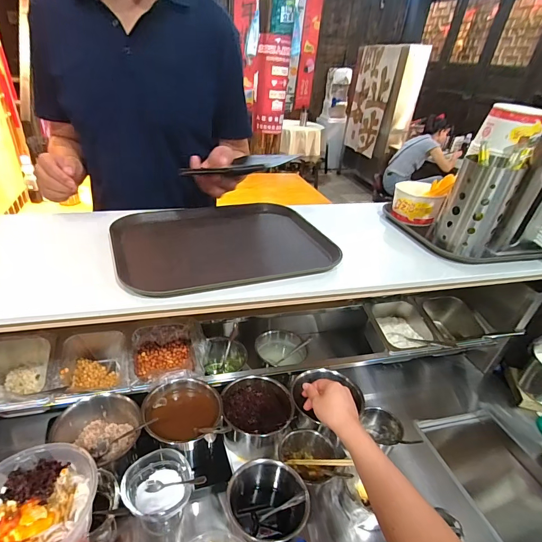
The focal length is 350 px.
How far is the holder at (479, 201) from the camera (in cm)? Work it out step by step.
Opposite edges: (503, 157), (453, 255)
Physical span ≈ 21.7 cm
Span in the image = √((503 - 453)² + (255 - 157)²) = 110 px
Distance from the camera = focal length · physical span / span in the image = 350 · 21.7 / 110 = 69.0 cm
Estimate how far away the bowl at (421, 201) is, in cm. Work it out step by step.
Opposite edges: (391, 201), (444, 201)
Physical span ≈ 12.5 cm
Span in the image = 444 - 391 = 53 px
Distance from the camera = focal length · physical span / span in the image = 350 · 12.5 / 53 = 82.5 cm
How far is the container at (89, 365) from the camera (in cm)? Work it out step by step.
Opposite edges: (60, 363), (126, 363)
Physical span ≈ 15.3 cm
Span in the image = 126 - 60 = 66 px
Distance from the camera = focal length · physical span / span in the image = 350 · 15.3 / 66 = 81.1 cm
